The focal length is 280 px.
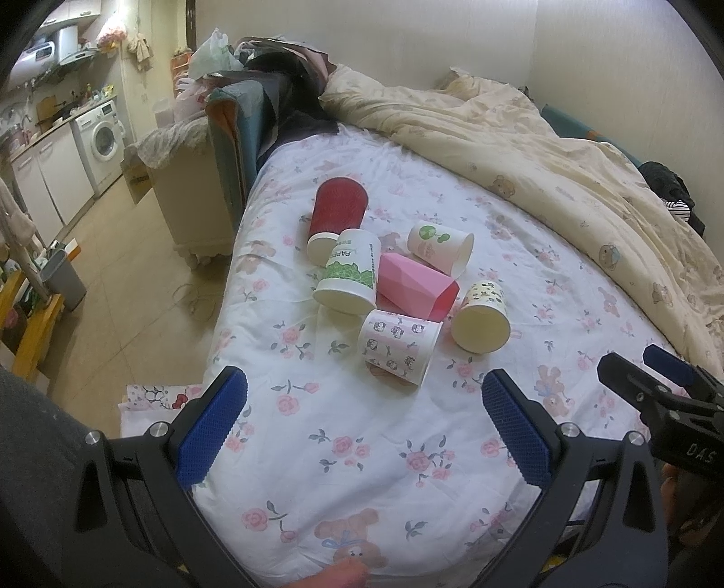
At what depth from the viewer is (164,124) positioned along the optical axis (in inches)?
23.30

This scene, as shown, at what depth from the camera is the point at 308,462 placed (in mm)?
199

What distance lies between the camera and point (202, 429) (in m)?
0.070

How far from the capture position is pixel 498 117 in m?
0.946

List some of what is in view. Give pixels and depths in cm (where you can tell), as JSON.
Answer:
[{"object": "washing machine", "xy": [102, 144]}, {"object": "floral bed sheet", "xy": [362, 452], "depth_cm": 21.5}, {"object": "yellowish cartoon cup", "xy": [482, 314], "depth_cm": 28.0}, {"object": "red ribbed cup", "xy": [337, 212], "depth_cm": 37.5}, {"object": "tiled floor", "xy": [113, 271]}, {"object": "pink faceted cup", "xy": [416, 289], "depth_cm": 29.8}]

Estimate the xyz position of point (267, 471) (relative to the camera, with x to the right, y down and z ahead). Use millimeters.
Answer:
(-79, 148, 183)

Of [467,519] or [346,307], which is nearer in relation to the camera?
[467,519]

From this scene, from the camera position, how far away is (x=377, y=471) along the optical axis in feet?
0.668

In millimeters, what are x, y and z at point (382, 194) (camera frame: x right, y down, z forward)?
(37, -188, 523)

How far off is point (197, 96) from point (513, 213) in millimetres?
925

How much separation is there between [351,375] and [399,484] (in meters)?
0.119

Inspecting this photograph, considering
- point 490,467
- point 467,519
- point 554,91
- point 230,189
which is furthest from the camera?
point 554,91

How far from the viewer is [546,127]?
0.861 metres

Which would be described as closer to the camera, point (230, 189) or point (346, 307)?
point (346, 307)

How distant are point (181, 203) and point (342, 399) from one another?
84.0cm

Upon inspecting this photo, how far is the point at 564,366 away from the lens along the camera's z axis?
29.4 centimetres

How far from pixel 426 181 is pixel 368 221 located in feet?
0.748

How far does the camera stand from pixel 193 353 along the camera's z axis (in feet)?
2.524
